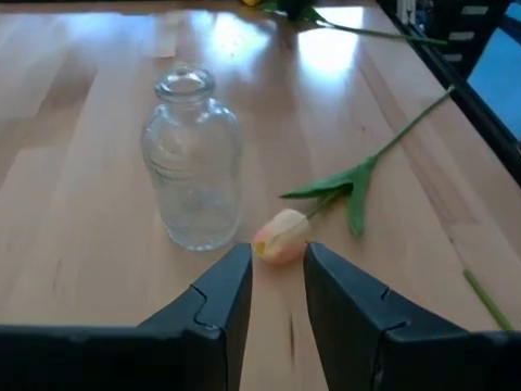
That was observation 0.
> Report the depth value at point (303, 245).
roughly 26.8 centimetres
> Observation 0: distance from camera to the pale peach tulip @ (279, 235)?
roughly 25.7 centimetres
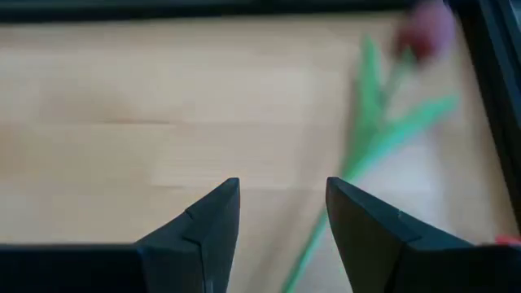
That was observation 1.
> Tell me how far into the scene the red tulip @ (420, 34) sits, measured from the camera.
roughly 22.1 centimetres
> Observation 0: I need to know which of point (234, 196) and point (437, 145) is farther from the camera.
point (437, 145)
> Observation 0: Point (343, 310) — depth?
roughly 7.4 centimetres
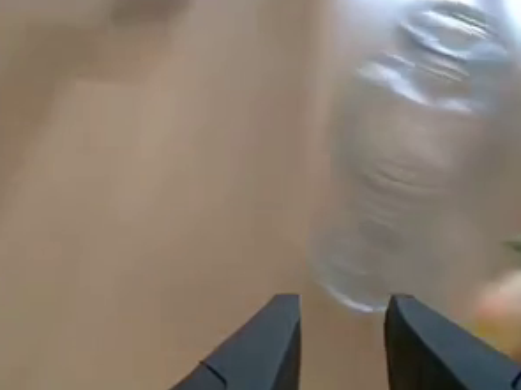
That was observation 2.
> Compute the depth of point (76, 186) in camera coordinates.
roughly 30.8 centimetres
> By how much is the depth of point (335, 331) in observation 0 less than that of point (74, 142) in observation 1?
15.2 centimetres
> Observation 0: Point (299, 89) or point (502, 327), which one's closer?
point (502, 327)
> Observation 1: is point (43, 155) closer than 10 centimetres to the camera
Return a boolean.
false
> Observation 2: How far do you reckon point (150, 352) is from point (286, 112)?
roughly 17.5 centimetres
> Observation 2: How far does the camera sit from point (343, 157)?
roughly 21.9 centimetres
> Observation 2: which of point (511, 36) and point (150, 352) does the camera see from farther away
point (511, 36)
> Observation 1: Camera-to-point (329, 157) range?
roughly 21.1 centimetres
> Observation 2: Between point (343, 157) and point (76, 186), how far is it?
roughly 15.7 centimetres
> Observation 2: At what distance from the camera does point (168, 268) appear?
roughly 27.9 centimetres
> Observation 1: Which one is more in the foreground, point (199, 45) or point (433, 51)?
point (433, 51)
